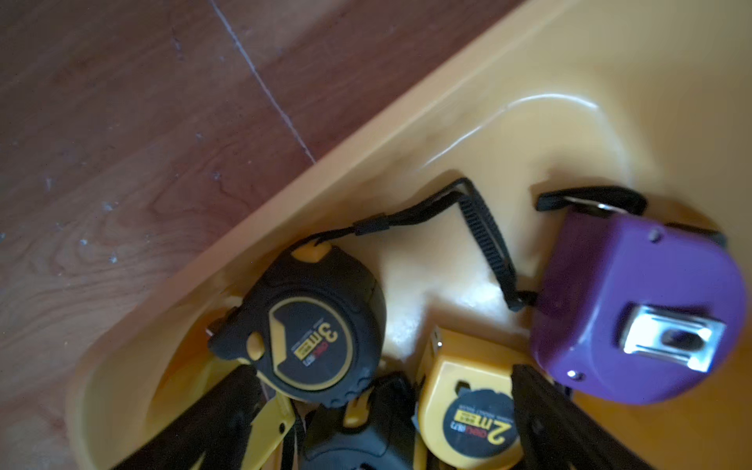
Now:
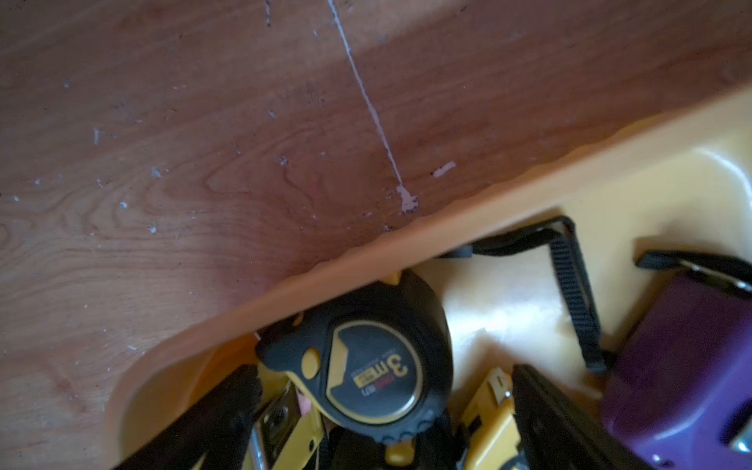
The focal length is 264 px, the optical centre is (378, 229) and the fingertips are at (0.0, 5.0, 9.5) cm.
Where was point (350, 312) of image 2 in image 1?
[279, 293]
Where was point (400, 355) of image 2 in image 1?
[329, 323]
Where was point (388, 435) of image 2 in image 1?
[335, 398]
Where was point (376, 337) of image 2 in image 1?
[305, 311]
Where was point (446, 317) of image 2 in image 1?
[384, 288]
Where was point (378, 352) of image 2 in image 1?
[310, 324]
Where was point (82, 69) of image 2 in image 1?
[26, 126]
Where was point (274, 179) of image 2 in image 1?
[212, 193]
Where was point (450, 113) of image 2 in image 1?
[351, 106]
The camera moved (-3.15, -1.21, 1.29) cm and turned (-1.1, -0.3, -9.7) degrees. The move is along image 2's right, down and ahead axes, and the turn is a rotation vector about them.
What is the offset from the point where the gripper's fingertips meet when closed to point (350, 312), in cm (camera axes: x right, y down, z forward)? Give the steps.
In image 1: (279, 293)
Lens distortion: small
With the camera's turn undone = (279, 293) rotated by (1.1, 0.3, 9.7) degrees = (272, 270)
Parallax in x = 272 - 350 = -78 px
Pixels from centre = 272 - 378 = -106 px
Depth = (focal length × move right - pixels from centre × move ahead) / parallax = (264 × (-3.15) - (-106) × 1.29) / (-78) = (-831.6 - (-136.74)) / (-78) = -694.86 / (-78) = 8.9 cm
Right of the camera ≈ -0.9 cm
Down from the camera ≈ 2.6 cm
Offset = (right, down, depth) - fingertips = (-0.9, 2.6, 8.9) - (0.0, 5.0, 9.5) = (-0.9, -2.4, -0.6) cm
Is that point where the fingertips would close? no
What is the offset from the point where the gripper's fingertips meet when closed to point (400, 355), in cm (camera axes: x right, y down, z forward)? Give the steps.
In image 1: (329, 323)
Lens distortion: small
With the camera's turn undone = (329, 323) rotated by (1.1, 0.3, 9.7) degrees = (316, 308)
Parallax in x = 316 - 400 = -84 px
Pixels from centre = 316 - 378 = -62 px
Depth = (focal length × move right - pixels from centre × move ahead) / parallax = (264 × (-3.15) - (-62) × 1.29) / (-84) = (-831.6 - (-79.98)) / (-84) = -751.62 / (-84) = 8.9 cm
Right of the camera ≈ 0.8 cm
Down from the camera ≈ 4.0 cm
Offset = (right, down, depth) - fingertips = (0.8, 4.0, 8.9) - (0.0, 5.0, 9.5) = (0.8, -1.0, -0.6) cm
Is that point where the fingertips would close? maybe
